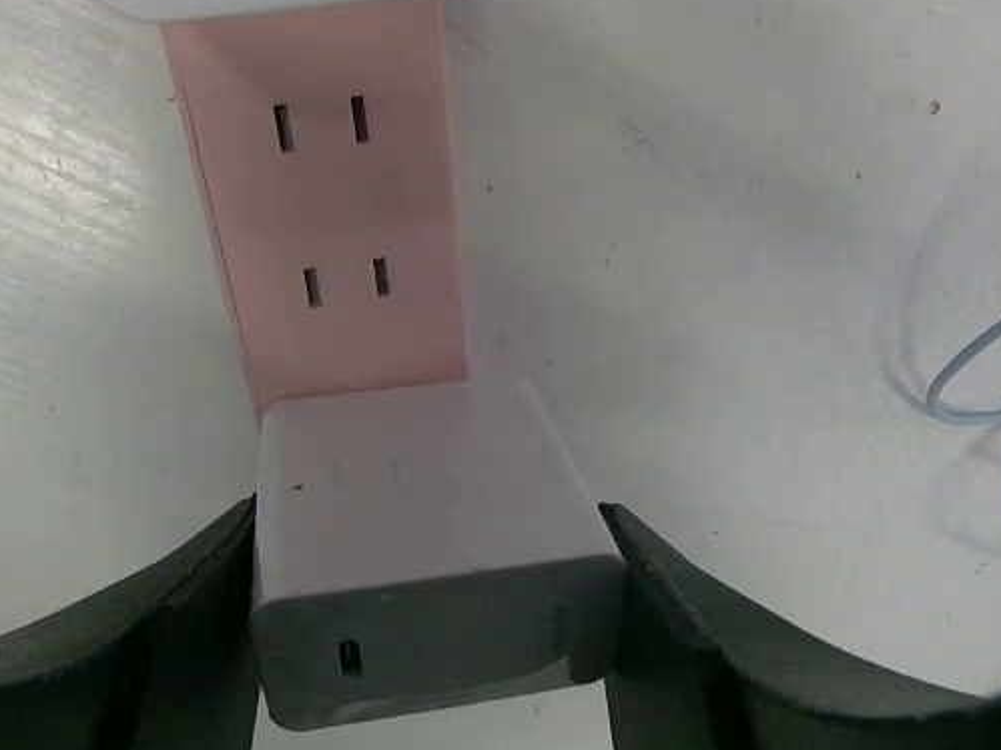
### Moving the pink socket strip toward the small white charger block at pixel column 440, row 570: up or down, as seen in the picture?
down

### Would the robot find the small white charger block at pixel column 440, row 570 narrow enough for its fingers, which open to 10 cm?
yep

